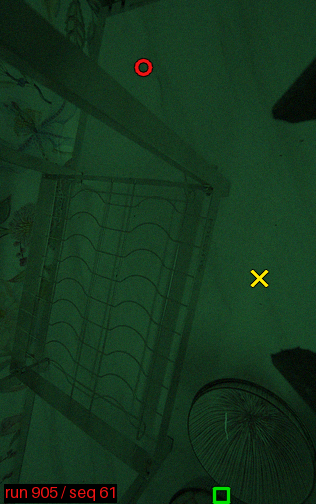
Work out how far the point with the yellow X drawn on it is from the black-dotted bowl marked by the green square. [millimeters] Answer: About 243 millimetres
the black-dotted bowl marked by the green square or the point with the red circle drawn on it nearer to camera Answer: The black-dotted bowl marked by the green square
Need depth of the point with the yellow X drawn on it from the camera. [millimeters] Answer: About 302 millimetres
